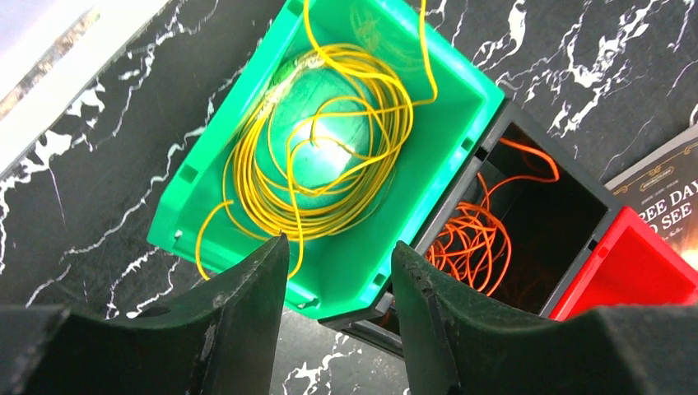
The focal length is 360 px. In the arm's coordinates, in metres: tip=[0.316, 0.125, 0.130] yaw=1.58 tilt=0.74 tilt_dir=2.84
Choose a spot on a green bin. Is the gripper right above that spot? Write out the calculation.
Green bin: at (335, 285)
Spot straight below the gripper: (300, 202)
Gap right in the image ≈ 0.016 m
Gap up in the image ≈ -0.047 m
Image right, in the arm's axes = (cos(yaw), sin(yaw)) = (cos(1.58), sin(1.58)) = (-0.009, 1.000)
Image up, in the arm's axes = (-sin(yaw), cos(yaw)) = (-1.000, -0.009)
Move = gap right * image right + gap up * image up = 0.016 * (-0.009, 1.000) + (-0.047) * (-1.000, -0.009) = (0.047, 0.016) m
New position = tip + move = (0.316, 0.125) + (0.047, 0.016) = (0.363, 0.141) m
Length of the move = sqrt(0.047^2 + 0.016^2) = 0.050 m
Lined up (within 0.02 m)? 0.050 >= 0.02, so no
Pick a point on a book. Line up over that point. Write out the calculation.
Book: at (655, 187)
Spot straight below the gripper: (300, 202)
Gap right in the image ≈ 0.339 m
Gap up in the image ≈ -0.001 m
Image right, in the arm's axes = (cos(yaw), sin(yaw)) = (cos(1.58), sin(1.58)) = (-0.009, 1.000)
Image up, in the arm's axes = (-sin(yaw), cos(yaw)) = (-1.000, -0.009)
Move = gap right * image right + gap up * image up = 0.339 * (-0.009, 1.000) + (-0.001) * (-1.000, -0.009) = (-0.002, 0.339) m
New position = tip + move = (0.316, 0.125) + (-0.002, 0.339) = (0.314, 0.464) m
Length of the move = sqrt((-0.002)^2 + 0.339^2) = 0.339 m
Lined up to begin with (within 0.02 m)? 0.339 >= 0.02, so no
